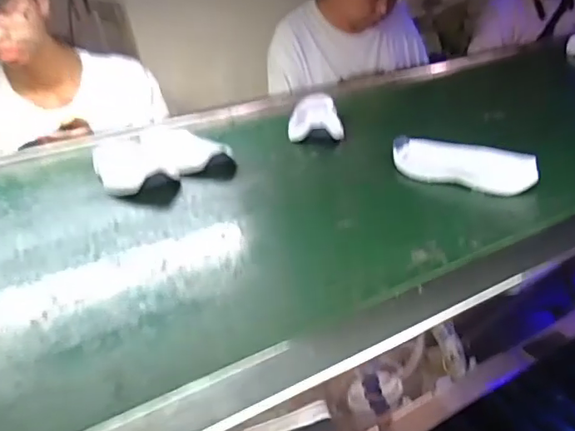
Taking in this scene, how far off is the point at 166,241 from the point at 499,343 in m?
0.50

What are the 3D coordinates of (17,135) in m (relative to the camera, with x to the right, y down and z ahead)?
(-0.565, -0.170, 1.354)

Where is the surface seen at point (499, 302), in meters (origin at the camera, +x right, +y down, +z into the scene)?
(0.318, 0.131, 0.750)

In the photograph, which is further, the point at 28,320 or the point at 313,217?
the point at 313,217

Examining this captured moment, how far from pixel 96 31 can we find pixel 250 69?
727mm

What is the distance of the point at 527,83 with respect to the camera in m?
1.23

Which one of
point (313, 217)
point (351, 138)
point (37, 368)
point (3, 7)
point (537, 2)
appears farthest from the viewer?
point (537, 2)

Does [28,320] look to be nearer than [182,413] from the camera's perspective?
No

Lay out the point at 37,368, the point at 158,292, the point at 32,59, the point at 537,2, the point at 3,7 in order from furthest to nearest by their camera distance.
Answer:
the point at 537,2 > the point at 32,59 > the point at 3,7 > the point at 158,292 > the point at 37,368

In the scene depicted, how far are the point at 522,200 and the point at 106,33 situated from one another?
198.9 centimetres

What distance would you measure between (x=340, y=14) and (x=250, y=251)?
125.8 centimetres

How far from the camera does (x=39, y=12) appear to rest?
4.158ft

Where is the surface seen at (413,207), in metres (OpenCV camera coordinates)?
(0.122, -0.008, 0.499)

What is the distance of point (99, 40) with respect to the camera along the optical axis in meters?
2.18

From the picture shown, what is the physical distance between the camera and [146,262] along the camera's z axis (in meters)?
0.49

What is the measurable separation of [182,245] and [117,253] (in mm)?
55

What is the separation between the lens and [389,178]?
58.1 centimetres

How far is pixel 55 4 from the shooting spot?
2.07 metres

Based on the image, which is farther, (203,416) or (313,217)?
(313,217)

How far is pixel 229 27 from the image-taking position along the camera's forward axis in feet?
5.47

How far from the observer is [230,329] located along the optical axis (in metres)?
0.38

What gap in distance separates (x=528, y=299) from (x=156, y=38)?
136.1cm

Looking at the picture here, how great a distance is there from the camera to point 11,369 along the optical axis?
0.39m
